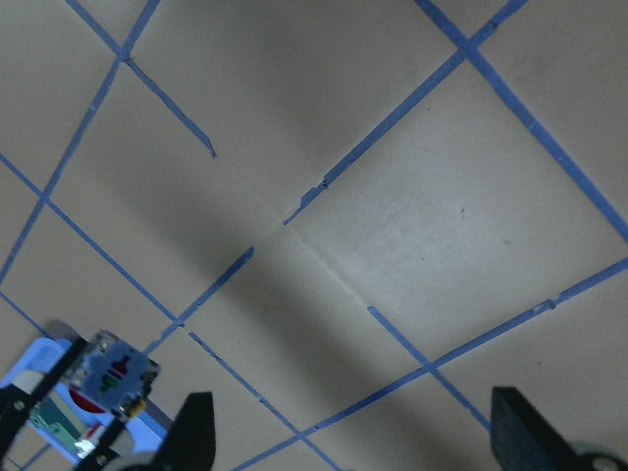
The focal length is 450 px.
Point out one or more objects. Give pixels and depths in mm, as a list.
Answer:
- button (113, 377): 235 mm

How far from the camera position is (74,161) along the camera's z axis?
55.2cm

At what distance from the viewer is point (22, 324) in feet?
2.42

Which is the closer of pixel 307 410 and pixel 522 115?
pixel 522 115

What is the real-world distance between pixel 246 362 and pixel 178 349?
10.8 cm

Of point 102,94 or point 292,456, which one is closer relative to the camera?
point 102,94

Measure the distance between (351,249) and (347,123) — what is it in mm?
137

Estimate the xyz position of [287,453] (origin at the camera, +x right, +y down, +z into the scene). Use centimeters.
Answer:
(-4.7, 33.4, 68.2)

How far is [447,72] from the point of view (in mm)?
387

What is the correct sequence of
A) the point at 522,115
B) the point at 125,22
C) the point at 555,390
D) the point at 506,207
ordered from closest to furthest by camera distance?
the point at 522,115
the point at 506,207
the point at 125,22
the point at 555,390

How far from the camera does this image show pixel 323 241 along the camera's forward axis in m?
0.50

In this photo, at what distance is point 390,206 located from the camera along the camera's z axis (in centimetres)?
45.7

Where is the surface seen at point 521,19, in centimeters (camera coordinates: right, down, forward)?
(15.8, -16.7, 35.5)

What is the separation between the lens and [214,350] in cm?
62.8

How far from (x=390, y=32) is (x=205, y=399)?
34.6 centimetres

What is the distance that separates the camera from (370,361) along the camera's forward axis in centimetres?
55.4

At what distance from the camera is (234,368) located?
632mm

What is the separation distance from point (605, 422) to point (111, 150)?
25.04 inches
